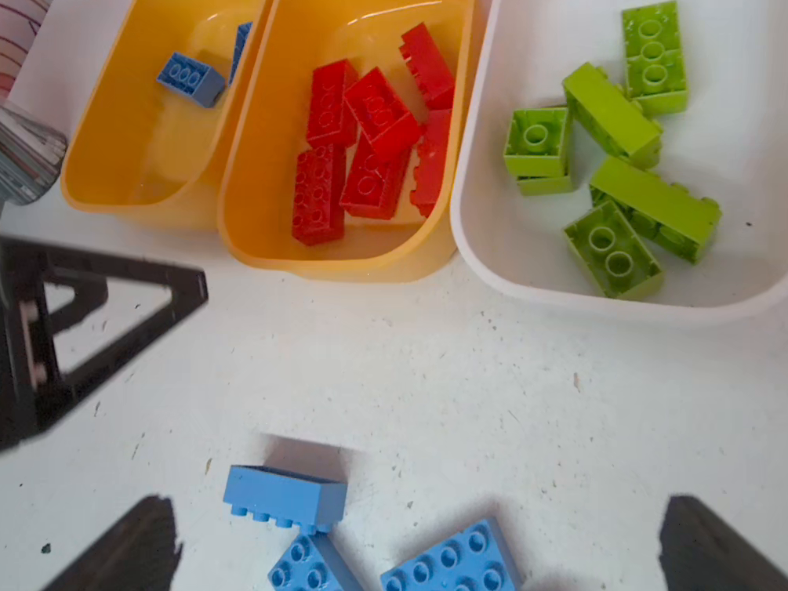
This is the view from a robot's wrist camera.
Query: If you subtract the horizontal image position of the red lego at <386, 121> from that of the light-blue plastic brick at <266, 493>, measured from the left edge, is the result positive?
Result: no
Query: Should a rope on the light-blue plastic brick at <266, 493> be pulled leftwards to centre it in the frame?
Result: no
